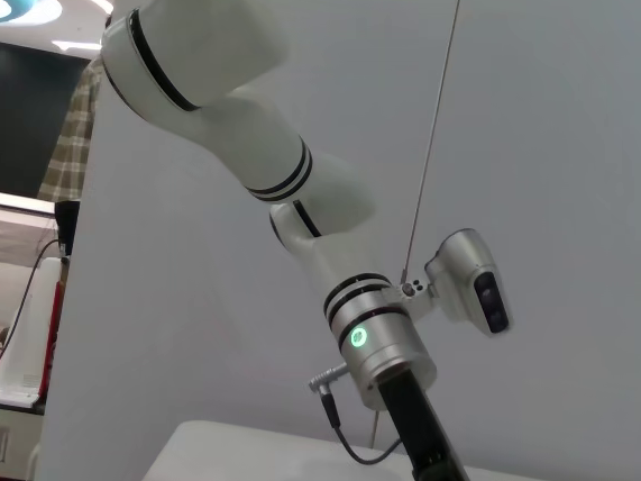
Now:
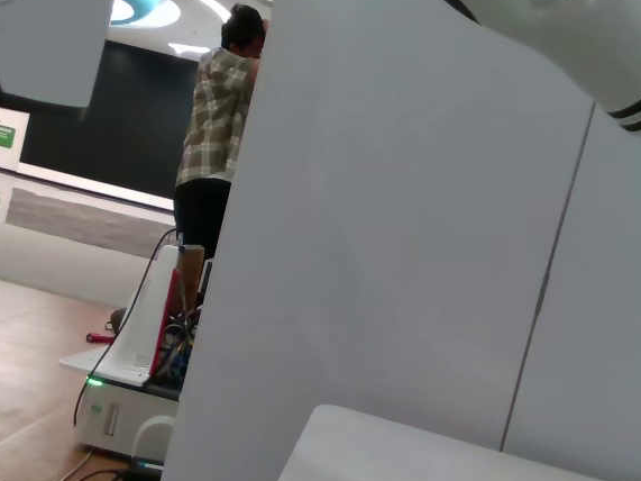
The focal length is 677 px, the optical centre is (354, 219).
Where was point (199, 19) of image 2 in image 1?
[83, 15]
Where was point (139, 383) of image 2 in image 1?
[28, 405]
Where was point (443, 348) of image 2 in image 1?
[310, 352]
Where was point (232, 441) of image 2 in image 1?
[98, 465]
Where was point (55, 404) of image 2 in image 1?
out of view
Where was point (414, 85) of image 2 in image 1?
[265, 90]
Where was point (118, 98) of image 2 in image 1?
[0, 101]
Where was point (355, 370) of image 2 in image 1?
[222, 382]
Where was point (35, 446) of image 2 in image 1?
out of view
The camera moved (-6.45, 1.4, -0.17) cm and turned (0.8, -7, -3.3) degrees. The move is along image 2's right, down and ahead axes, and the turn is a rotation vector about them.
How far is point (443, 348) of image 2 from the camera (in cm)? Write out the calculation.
In image 1: (310, 352)
Lens distortion: small
Without the rotation = (310, 352) rotated by (-0.8, 7, 3.3) degrees = (385, 361)
Shift in x = 385 − 443 = -58 px
Pixels from centre = 385 − 354 = 31 px
Depth = (focal length × move right − pixels from centre × move ahead) ÷ shift = (677 × (-6.45) − 31 × (-0.17)) ÷ (-58) = (-4366.65 − (-5.27)) ÷ (-58) = -4361.38 ÷ (-58) = 75.2 cm
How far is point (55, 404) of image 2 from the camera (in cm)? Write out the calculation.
In image 1: out of view, so can't triangulate
Depth by eye ≈ 222.0 cm
